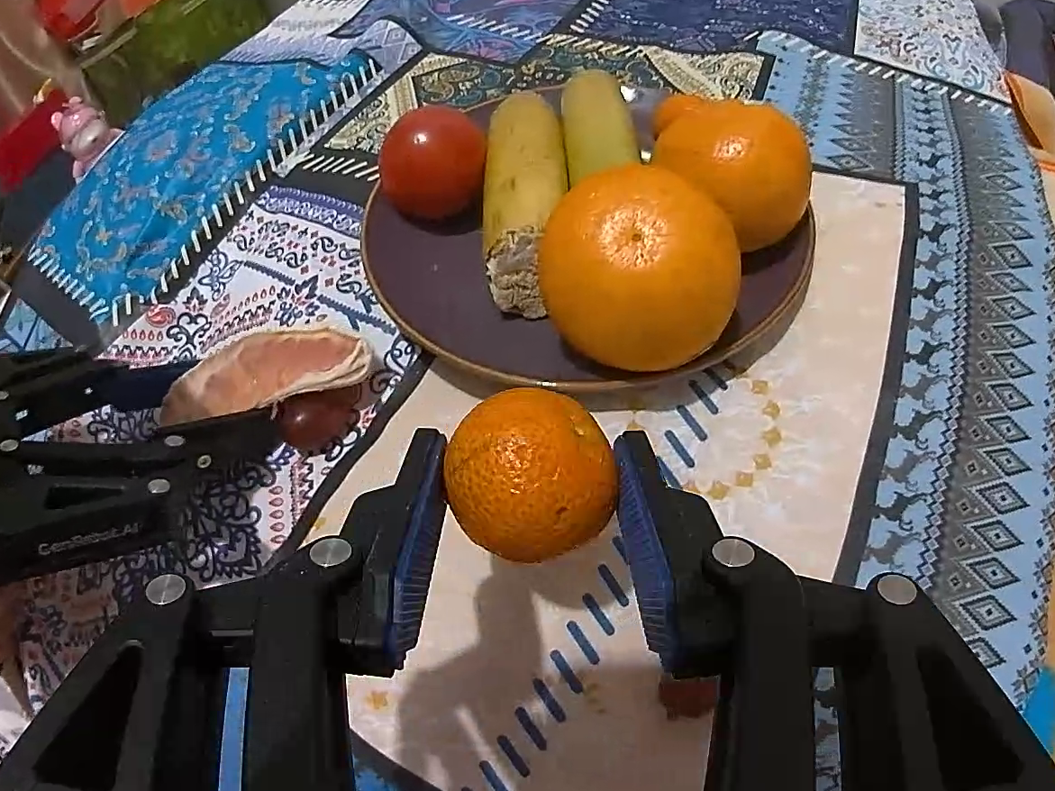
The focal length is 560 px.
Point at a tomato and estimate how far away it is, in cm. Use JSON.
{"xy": [433, 160], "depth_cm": 22.6}
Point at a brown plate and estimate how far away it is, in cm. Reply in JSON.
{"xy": [442, 294], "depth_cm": 22.2}
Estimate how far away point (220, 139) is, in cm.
33.6
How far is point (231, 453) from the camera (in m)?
0.179
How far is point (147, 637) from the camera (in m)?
0.053
